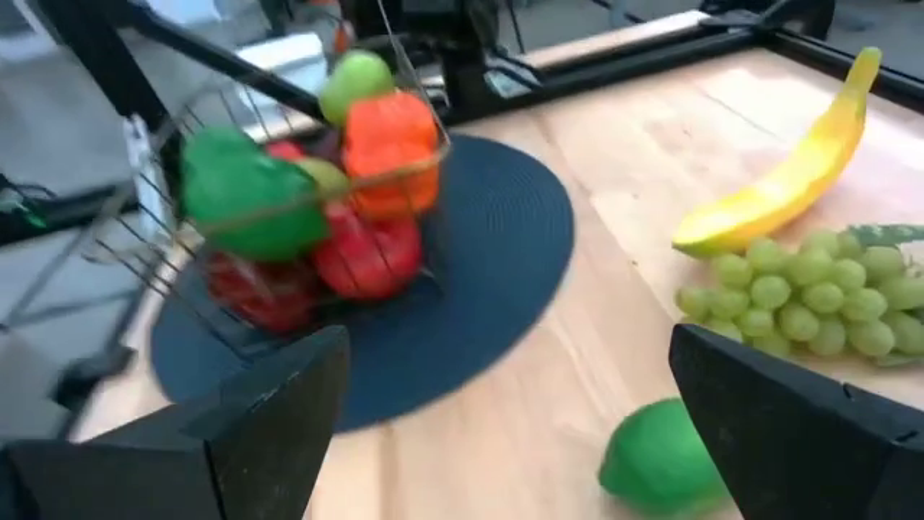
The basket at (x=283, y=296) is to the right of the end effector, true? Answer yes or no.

No.

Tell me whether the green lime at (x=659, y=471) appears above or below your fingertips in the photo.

Below.

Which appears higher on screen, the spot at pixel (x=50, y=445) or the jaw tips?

The jaw tips.

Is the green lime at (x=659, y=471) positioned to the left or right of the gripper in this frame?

Right.

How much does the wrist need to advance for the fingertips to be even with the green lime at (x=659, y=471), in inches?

2.2 in.

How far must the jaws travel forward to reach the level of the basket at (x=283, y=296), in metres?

0.195 m.

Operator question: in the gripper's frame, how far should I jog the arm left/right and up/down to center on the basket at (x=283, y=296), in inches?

5.3 in to the left; 3.1 in down.

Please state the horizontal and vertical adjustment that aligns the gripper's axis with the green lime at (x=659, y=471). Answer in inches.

2.8 in to the right; 3.8 in down.

